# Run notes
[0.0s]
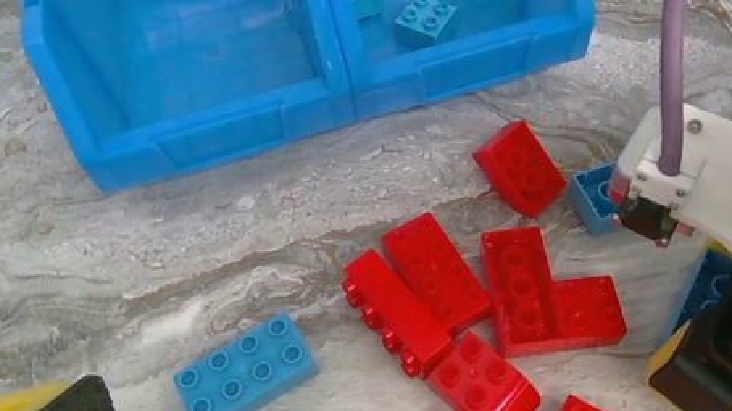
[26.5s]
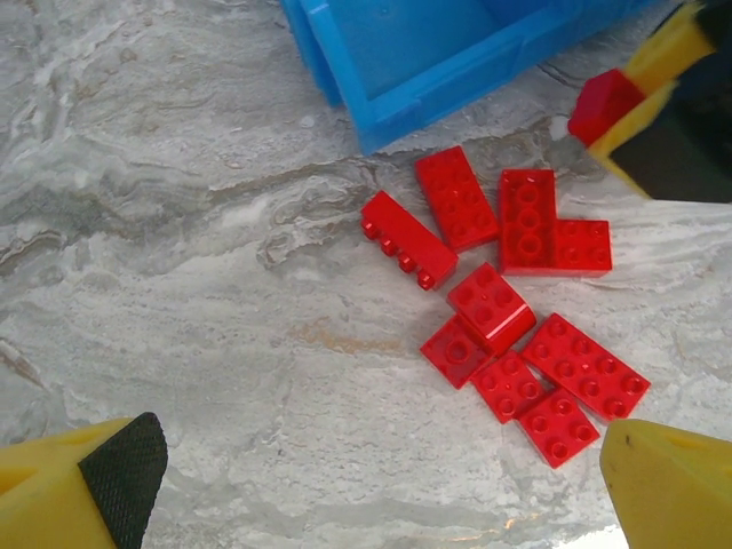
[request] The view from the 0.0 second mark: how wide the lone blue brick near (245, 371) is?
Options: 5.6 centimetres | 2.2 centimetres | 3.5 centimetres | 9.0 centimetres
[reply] 3.5 centimetres
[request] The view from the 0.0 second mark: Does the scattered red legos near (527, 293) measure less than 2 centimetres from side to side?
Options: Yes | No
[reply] No
